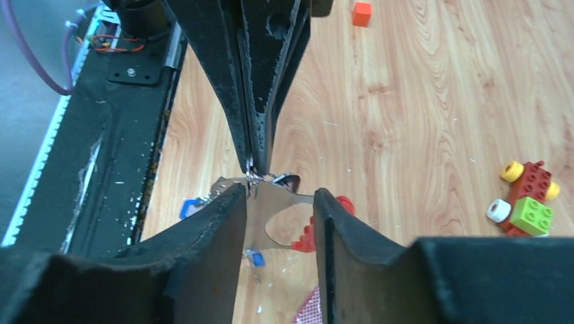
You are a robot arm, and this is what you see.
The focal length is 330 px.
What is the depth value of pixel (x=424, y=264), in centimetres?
3.5

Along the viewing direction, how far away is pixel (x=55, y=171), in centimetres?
38.5

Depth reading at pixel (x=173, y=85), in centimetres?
45.3

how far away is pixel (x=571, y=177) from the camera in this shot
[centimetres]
44.4

